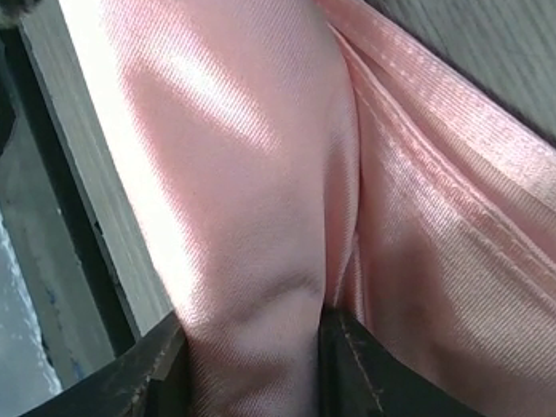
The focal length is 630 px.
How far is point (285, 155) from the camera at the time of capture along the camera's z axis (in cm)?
11.5

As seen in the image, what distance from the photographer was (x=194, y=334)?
0.394ft

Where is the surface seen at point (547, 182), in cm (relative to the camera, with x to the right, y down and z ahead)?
(4.3, -0.4, 10.1)

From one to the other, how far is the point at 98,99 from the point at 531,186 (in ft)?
0.26

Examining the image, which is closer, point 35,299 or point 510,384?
point 510,384

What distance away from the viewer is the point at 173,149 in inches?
4.46

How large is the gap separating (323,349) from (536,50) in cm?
6.9

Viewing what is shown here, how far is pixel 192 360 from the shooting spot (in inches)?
4.72

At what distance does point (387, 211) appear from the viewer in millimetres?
129

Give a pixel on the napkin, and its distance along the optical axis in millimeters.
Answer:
(229, 104), 112 millimeters

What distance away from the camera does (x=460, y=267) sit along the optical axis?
0.387 feet

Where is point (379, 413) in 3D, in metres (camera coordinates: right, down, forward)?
(0.014, 0.027, 0.082)

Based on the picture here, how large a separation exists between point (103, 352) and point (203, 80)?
0.23m

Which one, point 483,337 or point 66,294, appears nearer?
point 483,337

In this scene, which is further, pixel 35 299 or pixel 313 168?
pixel 35 299

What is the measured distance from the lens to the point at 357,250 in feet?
0.45

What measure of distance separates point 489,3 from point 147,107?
0.197 feet

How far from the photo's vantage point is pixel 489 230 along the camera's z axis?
0.11 m
